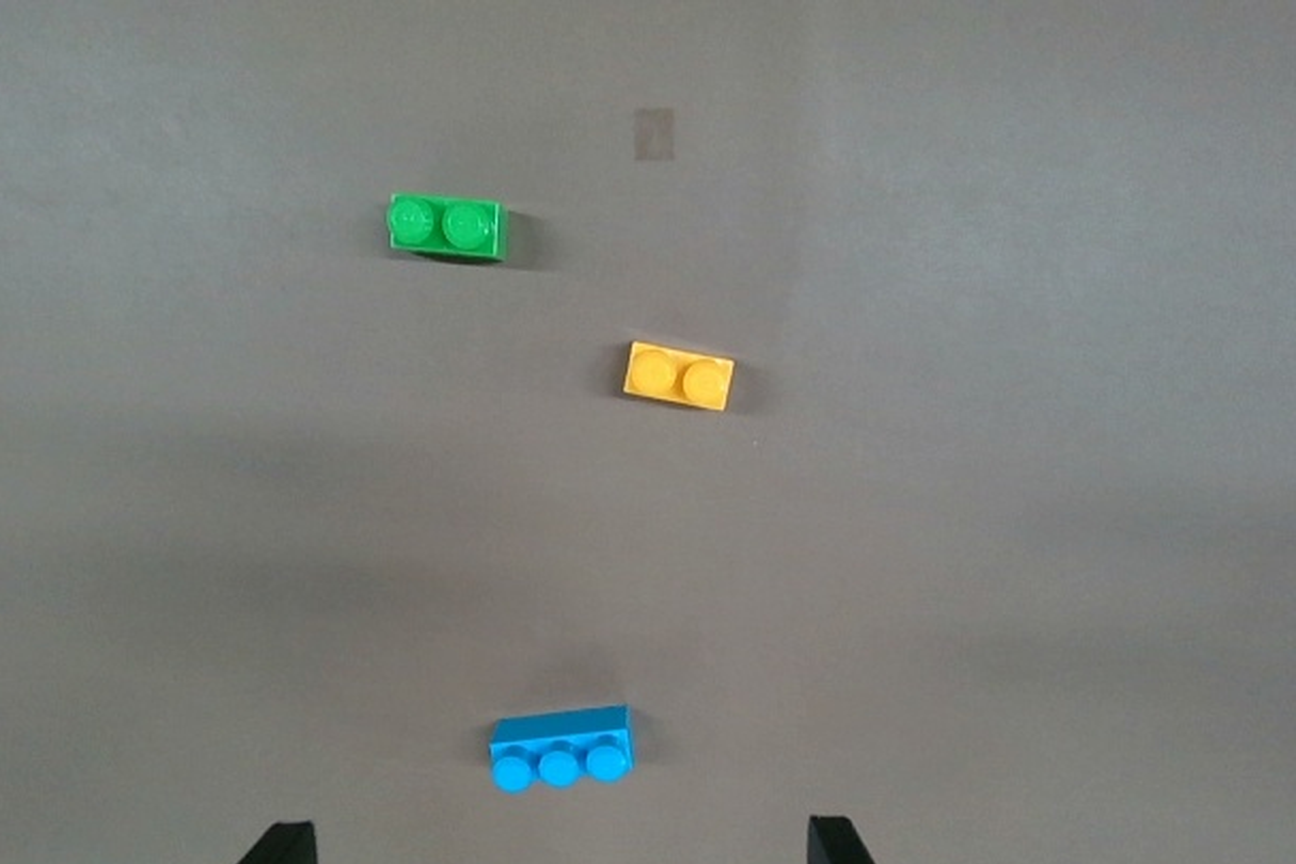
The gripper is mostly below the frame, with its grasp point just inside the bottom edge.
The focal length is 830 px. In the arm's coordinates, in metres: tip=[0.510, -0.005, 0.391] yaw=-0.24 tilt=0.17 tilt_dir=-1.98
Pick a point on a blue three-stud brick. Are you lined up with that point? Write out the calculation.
Blue three-stud brick: pixel (556, 747)
Spot straight below the gripper: (620, 464)
Gap right in the picture: about -0.044 m
Gap up in the picture: about -0.185 m
Picture right, in the arm's axes = (cos(yaw), sin(yaw)) = (cos(-0.24), sin(-0.24)) = (0.971, -0.238)
Picture up, in the arm's axes = (-sin(yaw), cos(yaw)) = (0.238, 0.971)
Move = gap right * picture right + gap up * picture up = -0.044 * (0.971, -0.238) + (-0.185) * (0.238, 0.971) = (-0.087, -0.169) m
New position = tip + move = (0.510, -0.005) + (-0.087, -0.169) = (0.423, -0.174) m
Length of the move = sqrt((-0.087)^2 + (-0.169)^2) = 0.190 m
Lined up (within 0.02 m)? 0.190 >= 0.02, so no
